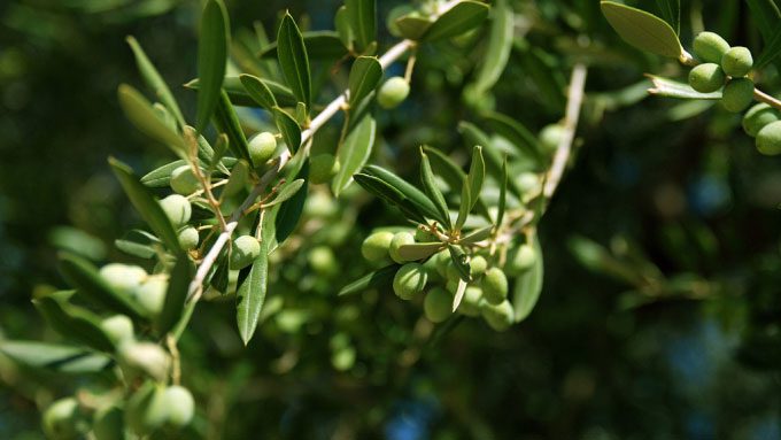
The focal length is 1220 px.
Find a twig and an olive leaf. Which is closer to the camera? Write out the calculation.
Twig: pixel (567, 130), depth ~ 64.4 cm
Olive leaf: pixel (294, 59), depth ~ 52.5 cm
Compare the depths: 52.5 < 64.4
Closer to the camera: olive leaf
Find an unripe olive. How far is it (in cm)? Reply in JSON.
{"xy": [145, 359], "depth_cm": 41.3}
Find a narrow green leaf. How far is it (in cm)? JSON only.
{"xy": [253, 295], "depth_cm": 49.2}
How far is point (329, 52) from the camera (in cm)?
60.6
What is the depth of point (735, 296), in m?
0.758
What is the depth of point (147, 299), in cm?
44.8
